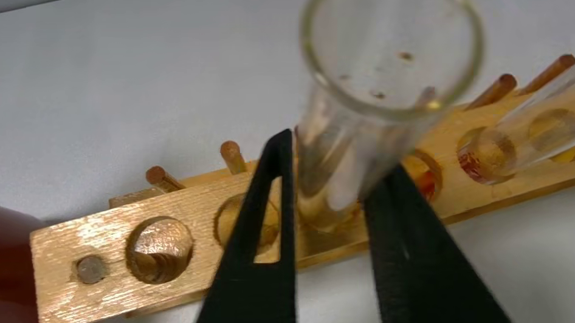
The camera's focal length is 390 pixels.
(1) Depth estimate for the spot at pixel (x=440, y=164), please.
Solution: The distance from the camera to the spot at pixel (x=440, y=164) is 0.138 m.
(2) Give me the range from the camera to the spot at pixel (x=93, y=130).
Solution: Measured from the camera, the spot at pixel (x=93, y=130) is 0.242 m away.
(3) Estimate the distance between the camera and the spot at pixel (x=56, y=107).
Solution: The spot at pixel (x=56, y=107) has a depth from the camera of 0.248 m.
(4) distance from the spot at pixel (x=248, y=108) to the spot at pixel (x=183, y=150)?
Solution: In the real scene, the spot at pixel (x=248, y=108) and the spot at pixel (x=183, y=150) are separated by 0.047 m, point to point.
